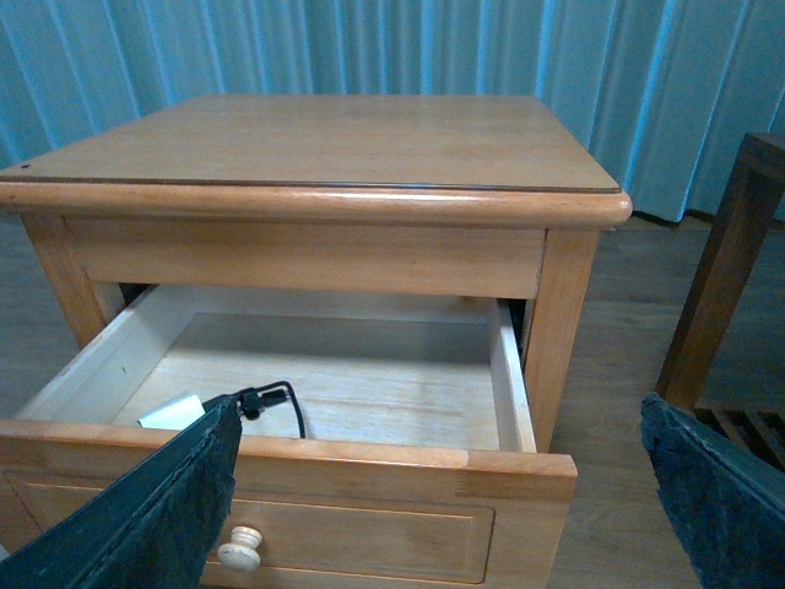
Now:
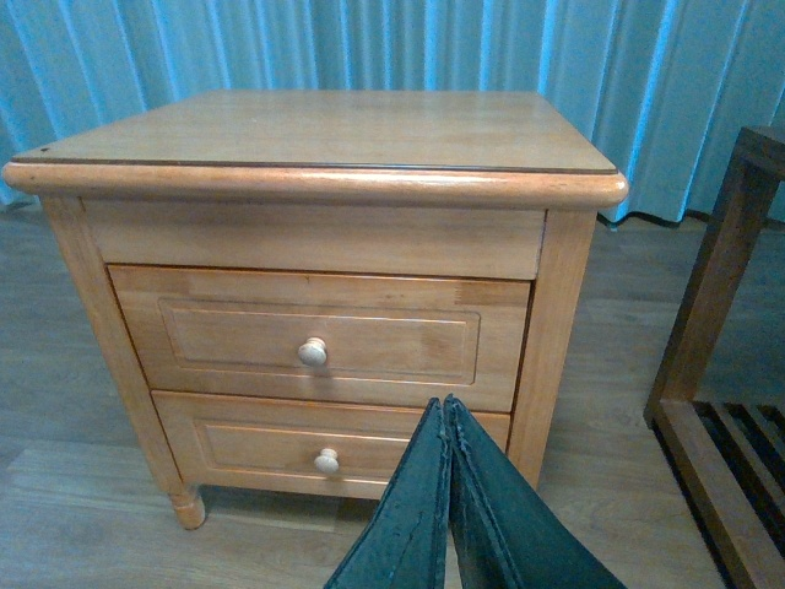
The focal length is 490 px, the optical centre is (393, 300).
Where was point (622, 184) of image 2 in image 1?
[625, 203]
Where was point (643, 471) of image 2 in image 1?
[643, 481]
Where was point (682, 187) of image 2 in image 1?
[681, 186]
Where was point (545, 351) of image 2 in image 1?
[545, 371]
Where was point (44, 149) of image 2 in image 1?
[25, 165]
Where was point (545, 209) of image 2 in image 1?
[545, 228]
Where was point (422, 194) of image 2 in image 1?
[418, 214]
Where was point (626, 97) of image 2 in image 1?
[624, 96]
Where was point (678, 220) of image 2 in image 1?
[678, 220]
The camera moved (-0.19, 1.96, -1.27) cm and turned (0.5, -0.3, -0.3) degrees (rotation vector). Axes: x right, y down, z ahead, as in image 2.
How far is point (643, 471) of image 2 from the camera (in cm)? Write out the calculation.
Match in image 1: (643, 481)
Lens distortion: small
With the camera's turn undone = (643, 481) rotated by (-0.5, 0.3, 0.3) degrees = (646, 488)
Parallax in y = 488 - 471 = 17 px
Pixels from centre = 488 - 300 = 188 px
Depth = (focal length · move down - pixels from centre · move ahead) / parallax = (490 · 1.96 - 188 · (-1.27)) / 17 = (960.4 - (-238.76)) / 17 = 1199.16 / 17 = 70.5 cm
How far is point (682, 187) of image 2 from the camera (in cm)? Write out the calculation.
Match in image 1: (681, 186)
Lens distortion: small
With the camera's turn undone = (681, 186) rotated by (-0.5, 0.3, 0.3) degrees = (684, 192)
Parallax in y = 192 - 187 = 5 px, too small to triangulate
Depth ≈ 152.2 cm
